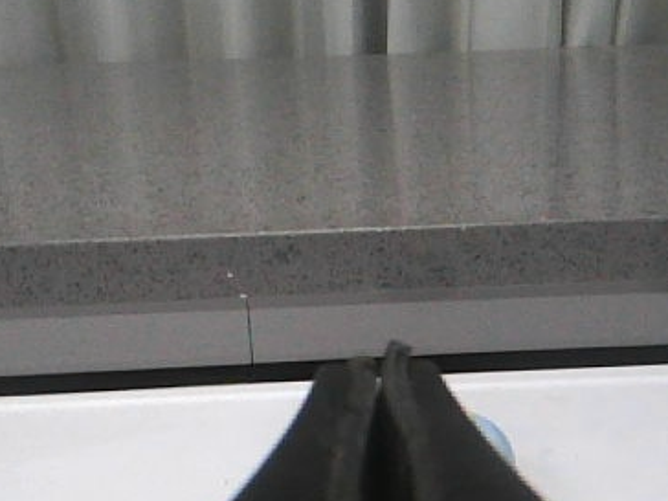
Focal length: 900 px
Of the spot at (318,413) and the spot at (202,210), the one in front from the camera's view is the spot at (318,413).
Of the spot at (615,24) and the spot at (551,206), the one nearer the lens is the spot at (551,206).
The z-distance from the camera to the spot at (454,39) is 43.7 inches.
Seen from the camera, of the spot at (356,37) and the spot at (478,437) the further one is the spot at (356,37).
